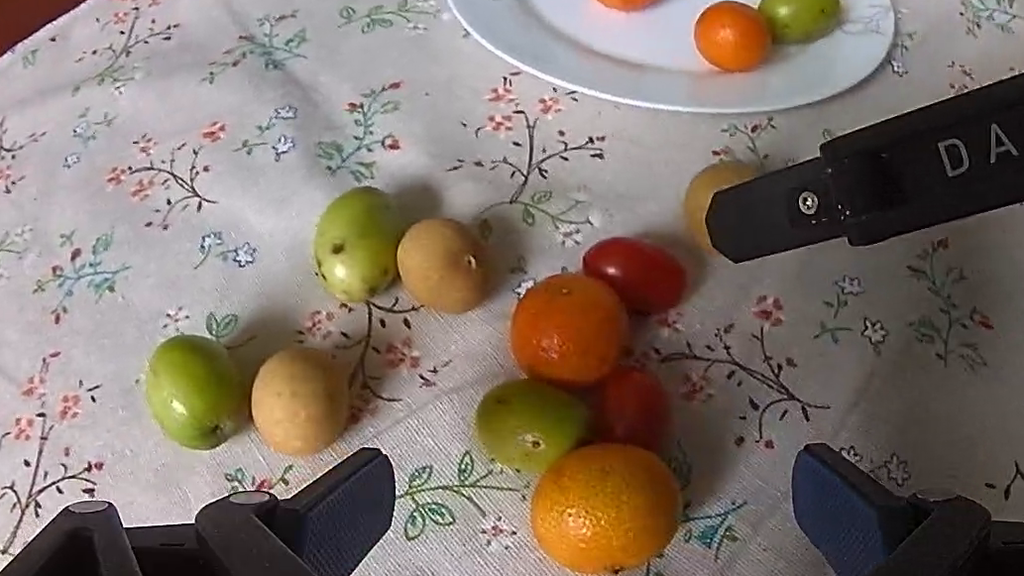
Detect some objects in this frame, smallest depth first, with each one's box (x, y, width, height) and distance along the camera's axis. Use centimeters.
1. red cherry tomato: [593, 367, 77, 86], 19.0 cm
2. red cherry tomato: [583, 237, 104, 78], 21.4 cm

